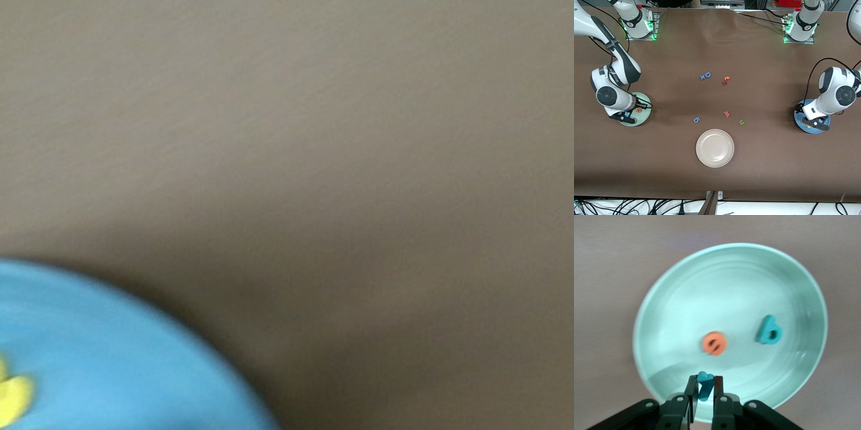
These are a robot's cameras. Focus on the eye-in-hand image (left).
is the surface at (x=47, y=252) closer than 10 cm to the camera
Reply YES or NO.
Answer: NO.
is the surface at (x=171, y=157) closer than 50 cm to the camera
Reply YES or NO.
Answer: YES.
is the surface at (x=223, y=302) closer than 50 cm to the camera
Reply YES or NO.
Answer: YES.
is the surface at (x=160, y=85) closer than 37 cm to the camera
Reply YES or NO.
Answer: YES.
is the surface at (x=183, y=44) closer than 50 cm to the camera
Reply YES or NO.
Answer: YES.
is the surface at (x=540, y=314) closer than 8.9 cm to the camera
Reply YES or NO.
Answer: NO.
